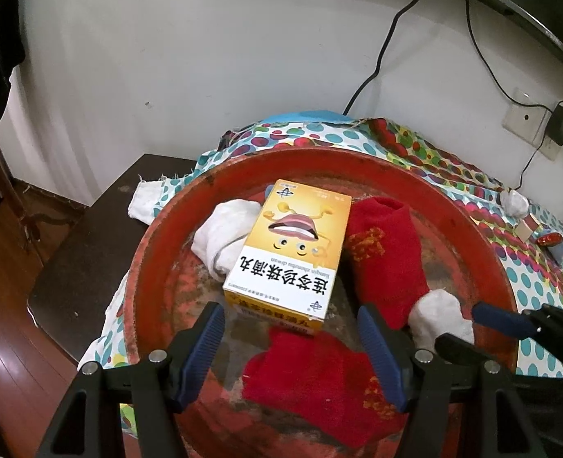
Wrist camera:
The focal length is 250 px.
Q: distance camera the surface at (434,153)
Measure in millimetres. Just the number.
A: 366
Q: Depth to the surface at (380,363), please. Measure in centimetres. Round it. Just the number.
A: 8
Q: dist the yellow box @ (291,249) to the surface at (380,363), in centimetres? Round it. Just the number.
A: 7
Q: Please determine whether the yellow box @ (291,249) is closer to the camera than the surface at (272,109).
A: Yes
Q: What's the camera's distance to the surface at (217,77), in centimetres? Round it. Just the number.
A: 41
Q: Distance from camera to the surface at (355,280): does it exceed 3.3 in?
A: Yes
